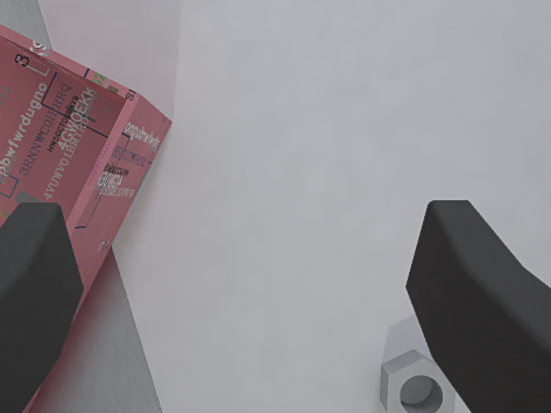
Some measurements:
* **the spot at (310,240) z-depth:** 12.2 inches
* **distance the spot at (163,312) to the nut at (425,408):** 6.7 inches
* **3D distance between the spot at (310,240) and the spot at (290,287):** 1.3 inches
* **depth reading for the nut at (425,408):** 11.8 inches
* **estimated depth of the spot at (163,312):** 12.2 inches
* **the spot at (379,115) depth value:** 12.3 inches
